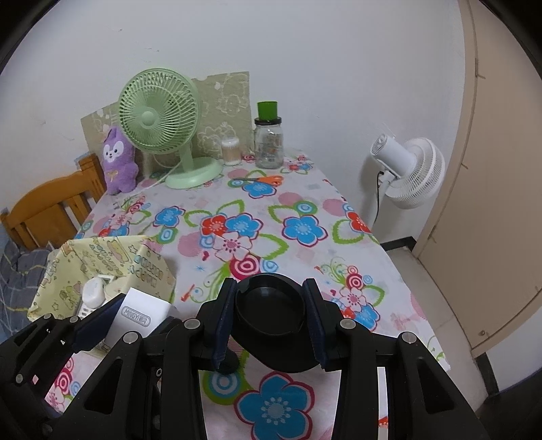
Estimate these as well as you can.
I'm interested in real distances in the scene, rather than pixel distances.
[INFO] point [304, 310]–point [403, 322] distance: 22 centimeters.
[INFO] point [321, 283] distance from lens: 28 centimeters.
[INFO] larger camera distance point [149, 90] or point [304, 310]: Point [149, 90].
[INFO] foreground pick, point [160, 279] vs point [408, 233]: Point [160, 279].
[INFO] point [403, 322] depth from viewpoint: 22 centimeters.
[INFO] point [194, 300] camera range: 27 centimeters.
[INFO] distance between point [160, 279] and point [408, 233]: 141 centimeters.
